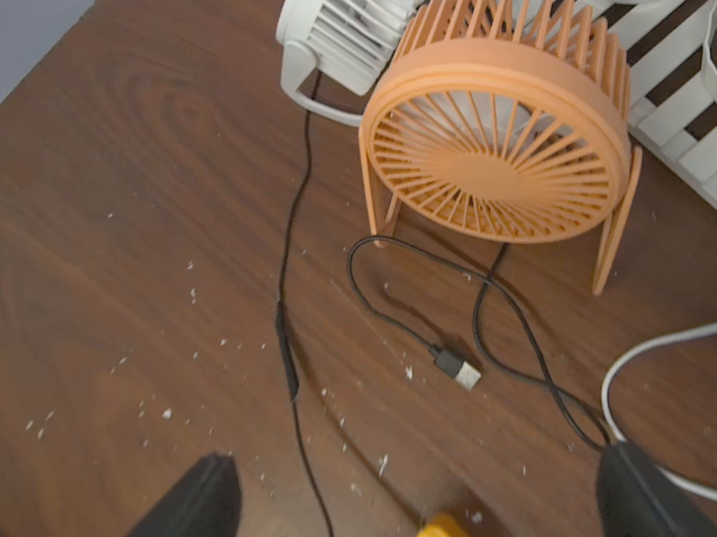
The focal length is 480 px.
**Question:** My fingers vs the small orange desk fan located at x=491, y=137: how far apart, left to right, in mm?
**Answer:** My estimate is 43 mm right.

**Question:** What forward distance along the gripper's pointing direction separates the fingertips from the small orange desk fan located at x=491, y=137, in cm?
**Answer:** It's 15 cm.

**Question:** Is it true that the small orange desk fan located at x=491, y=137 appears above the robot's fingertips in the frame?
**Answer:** Yes.

